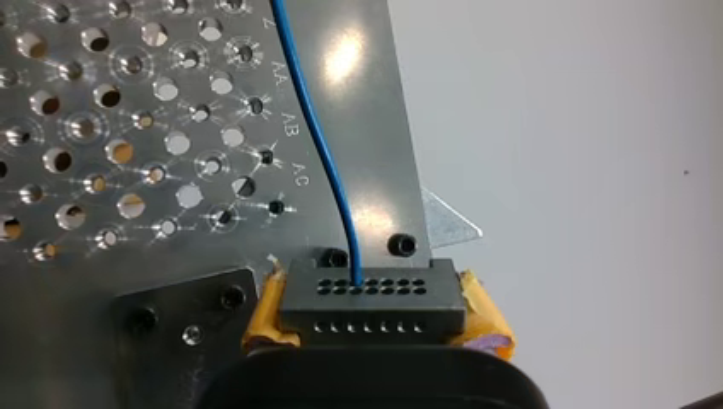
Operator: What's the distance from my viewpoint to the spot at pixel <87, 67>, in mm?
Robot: Somewhere near 182 millimeters.
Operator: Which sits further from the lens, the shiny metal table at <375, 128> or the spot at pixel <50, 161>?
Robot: I'd go with the shiny metal table at <375, 128>.
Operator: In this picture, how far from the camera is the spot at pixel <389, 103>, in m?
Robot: 0.215 meters or so.
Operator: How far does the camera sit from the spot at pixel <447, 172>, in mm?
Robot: That's 245 millimeters.
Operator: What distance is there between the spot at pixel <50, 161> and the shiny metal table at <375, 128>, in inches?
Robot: Somewhere around 4.7 inches.
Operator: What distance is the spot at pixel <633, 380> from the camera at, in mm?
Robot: It's 291 millimeters away.
